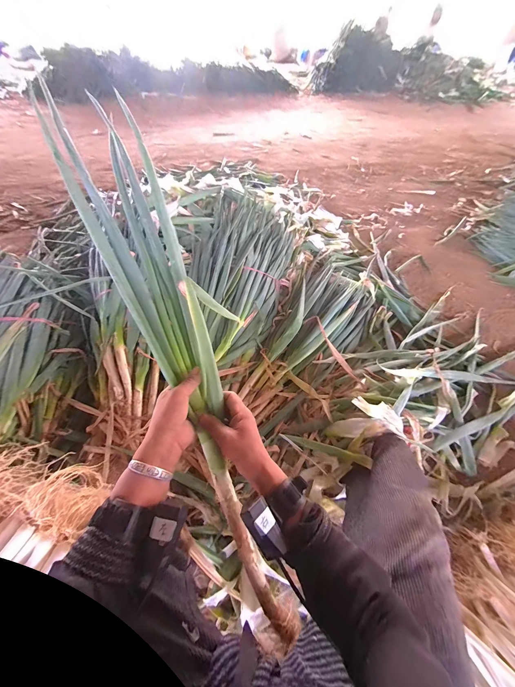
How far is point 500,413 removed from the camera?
3.127 feet

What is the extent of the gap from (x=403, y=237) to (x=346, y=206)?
486 millimetres

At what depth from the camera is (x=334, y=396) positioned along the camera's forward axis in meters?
0.92

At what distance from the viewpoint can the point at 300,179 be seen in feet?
7.06

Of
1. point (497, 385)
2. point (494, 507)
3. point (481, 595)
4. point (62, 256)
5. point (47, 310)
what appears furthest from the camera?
point (62, 256)

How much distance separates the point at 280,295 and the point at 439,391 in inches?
28.78

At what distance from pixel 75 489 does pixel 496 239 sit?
2301 mm

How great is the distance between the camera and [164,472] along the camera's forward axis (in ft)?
1.10

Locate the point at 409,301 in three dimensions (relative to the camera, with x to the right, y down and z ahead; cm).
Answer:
(75.3, -21.0, 124.2)

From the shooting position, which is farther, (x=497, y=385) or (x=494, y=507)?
(x=497, y=385)

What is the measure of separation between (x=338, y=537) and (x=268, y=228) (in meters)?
1.21

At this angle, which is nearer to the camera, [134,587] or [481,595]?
[134,587]

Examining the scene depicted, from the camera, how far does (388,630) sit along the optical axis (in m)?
0.25

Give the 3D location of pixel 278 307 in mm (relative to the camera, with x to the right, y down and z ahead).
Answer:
(92, -157, 1100)

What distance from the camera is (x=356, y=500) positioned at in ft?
2.07

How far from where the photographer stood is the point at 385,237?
164.4cm

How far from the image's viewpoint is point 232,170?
2.18 m

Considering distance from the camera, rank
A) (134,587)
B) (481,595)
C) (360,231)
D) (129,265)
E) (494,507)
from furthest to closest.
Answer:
(360,231)
(494,507)
(481,595)
(129,265)
(134,587)

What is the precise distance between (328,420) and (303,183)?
204.1 centimetres

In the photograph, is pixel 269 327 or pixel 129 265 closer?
pixel 129 265

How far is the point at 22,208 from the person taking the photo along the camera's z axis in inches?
72.62

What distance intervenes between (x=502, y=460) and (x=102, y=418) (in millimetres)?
1347

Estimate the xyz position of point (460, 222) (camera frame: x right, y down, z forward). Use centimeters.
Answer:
(142.8, -85.0, 176.4)
